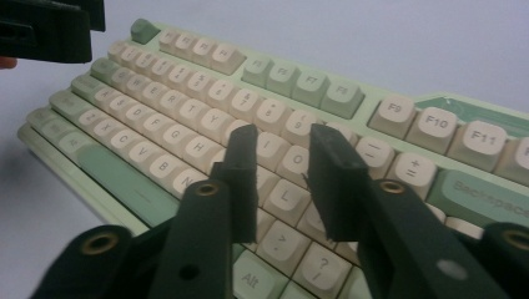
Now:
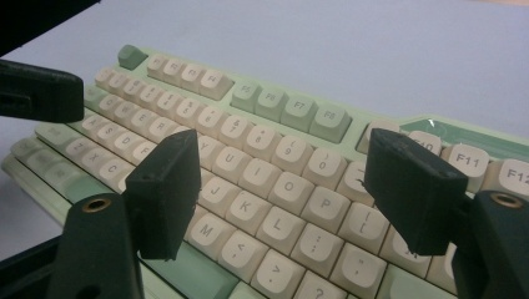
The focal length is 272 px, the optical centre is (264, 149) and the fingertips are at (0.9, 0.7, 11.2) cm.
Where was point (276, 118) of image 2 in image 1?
[287, 93]
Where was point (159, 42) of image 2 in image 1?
[171, 19]
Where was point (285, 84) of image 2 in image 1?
[295, 59]
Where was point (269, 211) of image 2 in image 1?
[276, 183]
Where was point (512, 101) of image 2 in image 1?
out of view
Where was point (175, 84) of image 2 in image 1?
[186, 58]
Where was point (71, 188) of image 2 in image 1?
[83, 156]
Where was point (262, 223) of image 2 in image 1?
[270, 194]
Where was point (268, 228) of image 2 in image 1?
[276, 199]
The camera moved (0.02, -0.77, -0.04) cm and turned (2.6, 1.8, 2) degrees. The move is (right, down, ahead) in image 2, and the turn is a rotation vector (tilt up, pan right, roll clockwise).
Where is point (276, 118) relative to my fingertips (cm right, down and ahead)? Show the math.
In image 1: (287, 93)
Lens distortion: small
Corrected for the turn = (287, 93) rotated by (-2.6, -1.8, -2) degrees = (277, 105)
Disparity in y = 105 - 118 = -13 px
Pixels from centre = 105 - 149 = -44 px
Depth = (focal length * move down - pixels from centre * move ahead) / disparity = (272 * (-0.77) - (-44) * (-0.04)) / (-13) = (-209.44 - 1.76) / (-13) = -211.2 / (-13) = 16.2 cm
Right of the camera = (x - centre x) * depth / focal length = (276 - 264) * 16.2 / 272 = 0.7 cm
Down from the camera = (y - centre y) * depth / focal length = (118 - 149) * 16.2 / 272 = -1.8 cm
From the fingertips = (right, down, depth) - fingertips = (0.7, -1.8, 16.2) - (0.9, 0.7, 11.2) = (-0.2, -2.5, 5.0) cm
Between the fingers? no
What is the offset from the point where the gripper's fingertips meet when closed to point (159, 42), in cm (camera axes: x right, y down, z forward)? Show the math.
In image 1: (171, 19)
Lens distortion: small
Corrected for the turn = (171, 19) rotated by (-2.6, -1.8, -2) degrees = (159, 36)
Disparity in y = 36 - 42 = -6 px, too small to triangulate
Estimated depth ≈ 30.2 cm
Right of the camera = (x - centre x) * depth / focal length = (159 - 264) * 30.2 / 272 = -11.7 cm
Down from the camera = (y - centre y) * depth / focal length = (42 - 149) * 30.2 / 272 = -11.9 cm
From the fingertips = (right, down, depth) - fingertips = (-11.7, -11.9, 30.2) - (0.9, 0.7, 11.2) = (-12.6, -12.6, 19.0) cm
Between the fingers? no
